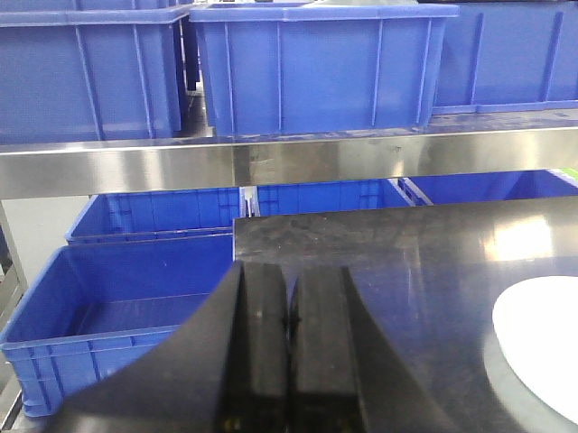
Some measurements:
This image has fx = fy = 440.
how far apart the point at [533, 248] and the point at [508, 36]
[mm] Answer in JSON.
Answer: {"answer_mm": 381}
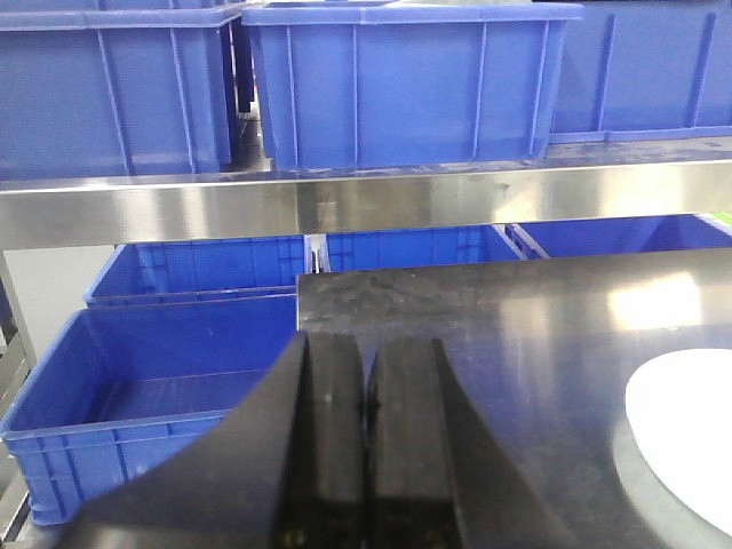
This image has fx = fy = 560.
how far apart the point at [372, 423] and the point at [516, 305]
[mm] Answer in JSON.
Answer: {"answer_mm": 468}
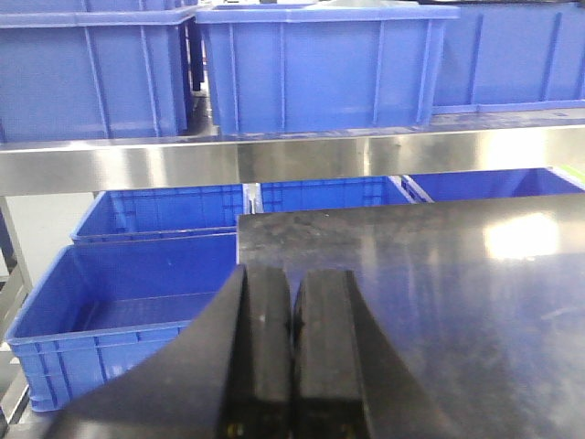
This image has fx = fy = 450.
how far apart the point at [485, 112] and the point at [135, 360]
[mm] Answer in JSON.
Answer: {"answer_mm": 755}
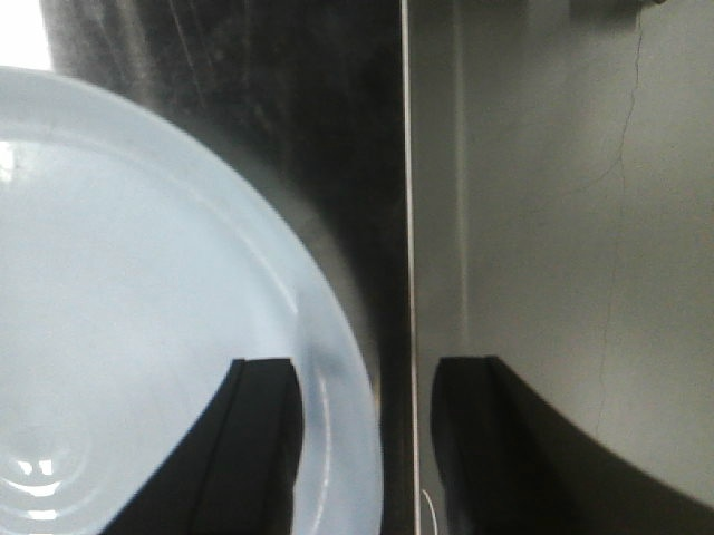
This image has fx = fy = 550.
how far apart the point at [524, 278] and the point at [144, 414]
[mm] Answer in JSON.
Answer: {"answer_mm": 819}
